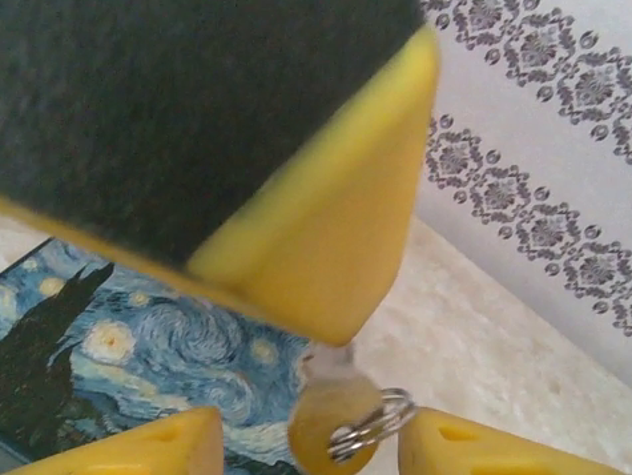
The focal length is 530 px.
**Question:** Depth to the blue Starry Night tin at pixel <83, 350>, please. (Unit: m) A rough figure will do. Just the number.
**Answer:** 0.23

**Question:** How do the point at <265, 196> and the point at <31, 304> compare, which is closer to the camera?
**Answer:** point at <265, 196>

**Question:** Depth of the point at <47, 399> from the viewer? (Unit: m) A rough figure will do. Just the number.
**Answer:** 0.21

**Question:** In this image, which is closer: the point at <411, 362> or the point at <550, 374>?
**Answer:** point at <411, 362>

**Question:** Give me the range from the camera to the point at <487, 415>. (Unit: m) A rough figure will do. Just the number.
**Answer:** 0.42

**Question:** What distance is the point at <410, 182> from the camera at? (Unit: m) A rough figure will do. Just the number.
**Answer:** 0.06

